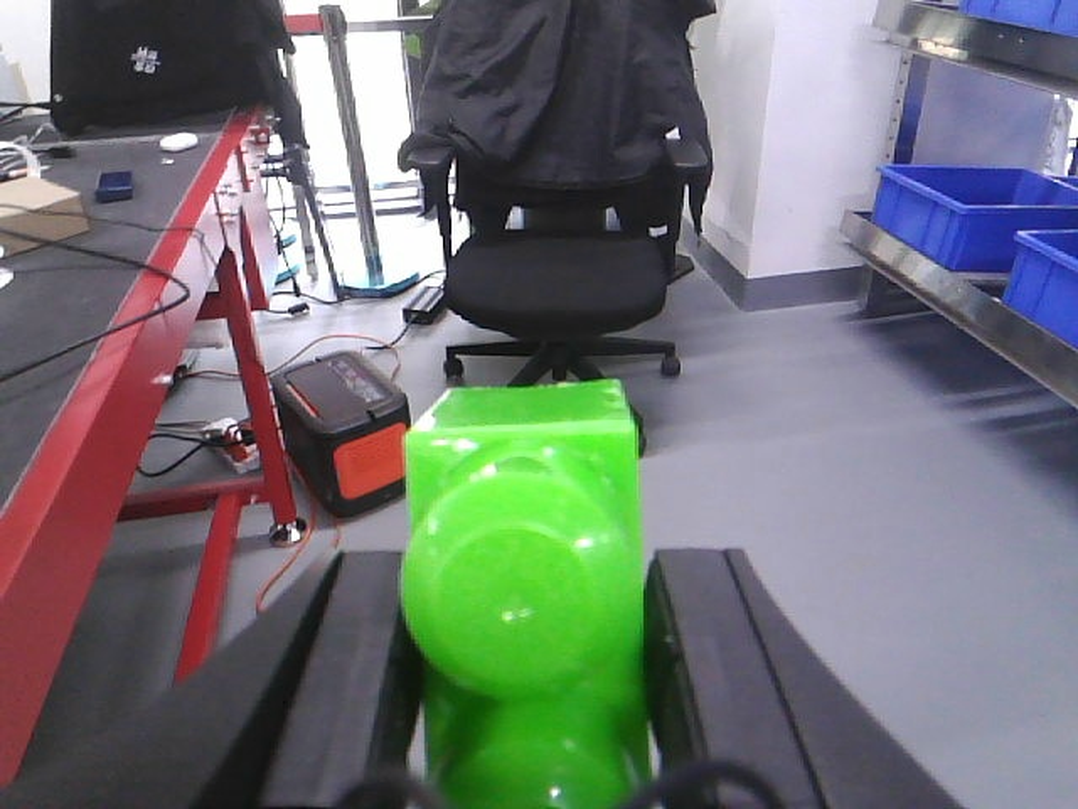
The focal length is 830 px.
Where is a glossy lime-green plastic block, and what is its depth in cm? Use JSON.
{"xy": [522, 580], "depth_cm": 9.1}
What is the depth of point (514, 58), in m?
1.907
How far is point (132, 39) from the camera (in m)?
1.645
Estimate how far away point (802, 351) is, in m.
2.304
